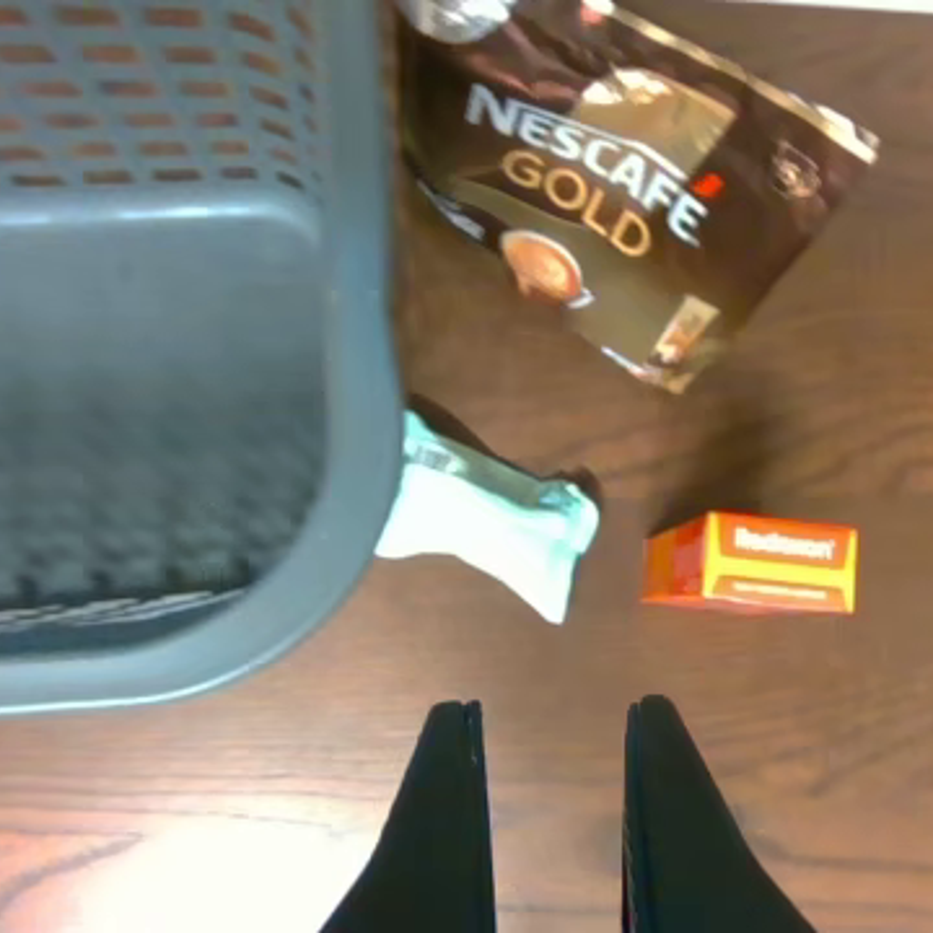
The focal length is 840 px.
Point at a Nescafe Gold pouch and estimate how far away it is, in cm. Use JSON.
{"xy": [620, 180], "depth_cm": 40.2}
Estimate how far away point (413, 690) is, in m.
0.479
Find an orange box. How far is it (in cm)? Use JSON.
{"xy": [752, 561], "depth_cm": 36.7}
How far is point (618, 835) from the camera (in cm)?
47.7
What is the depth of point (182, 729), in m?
0.461
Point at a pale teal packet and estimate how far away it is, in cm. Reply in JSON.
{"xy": [491, 519], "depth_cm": 46.5}
